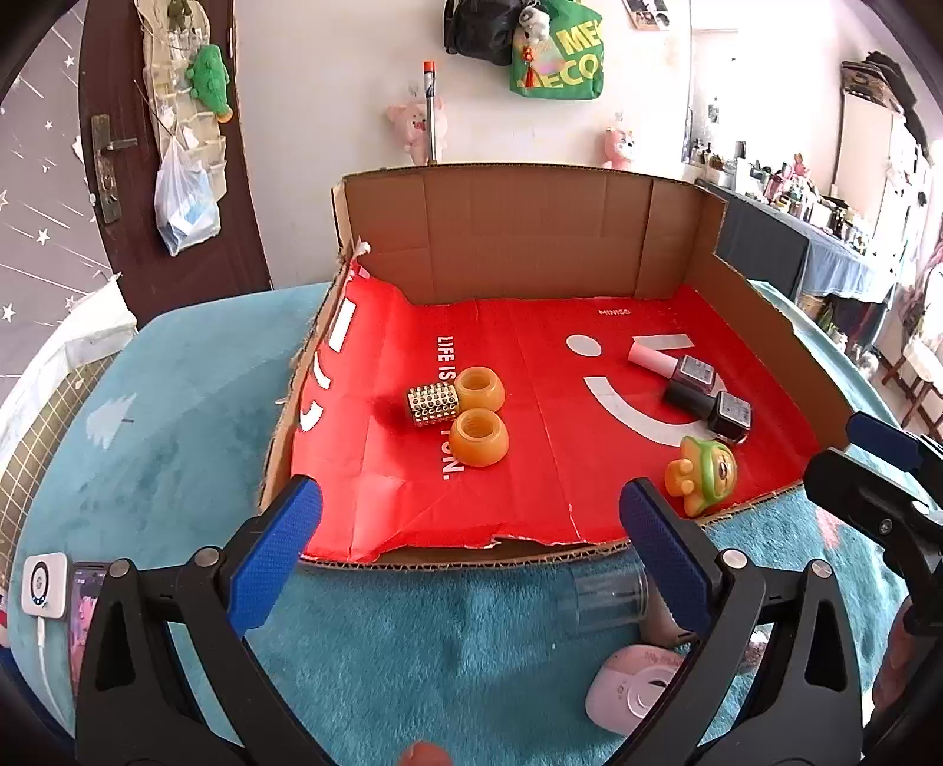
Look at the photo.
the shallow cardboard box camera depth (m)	0.31
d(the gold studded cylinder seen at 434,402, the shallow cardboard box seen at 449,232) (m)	0.17
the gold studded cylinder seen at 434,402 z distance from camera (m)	0.23
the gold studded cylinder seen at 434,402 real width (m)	0.03
